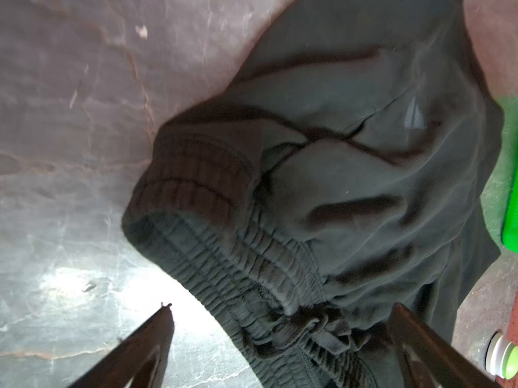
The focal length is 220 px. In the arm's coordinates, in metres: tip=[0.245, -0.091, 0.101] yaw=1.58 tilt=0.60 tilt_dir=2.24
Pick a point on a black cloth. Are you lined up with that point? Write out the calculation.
Black cloth: at (310, 270)
Where the gripper would land if lowered straight down: (222, 247)
Error right in the image ≈ 0.067 m
Error up in the image ≈ -0.022 m
Image right, in the arm's axes = (cos(yaw), sin(yaw)) = (cos(1.58), sin(1.58)) = (-0.009, 1.000)
Image up, in the arm's axes = (-sin(yaw), cos(yaw)) = (-1.000, -0.009)
Move = error right * image right + error up * image up = 0.067 * (-0.009, 1.000) + (-0.022) * (-1.000, -0.009) = (0.021, 0.067) m
Target = tip + move = (0.245, -0.091) + (0.021, 0.067) = (0.266, -0.024) m
Length of the move = sqrt(0.021^2 + 0.067^2) = 0.070 m
Lined up (within 0.02 m)? 0.070 >= 0.02, so no
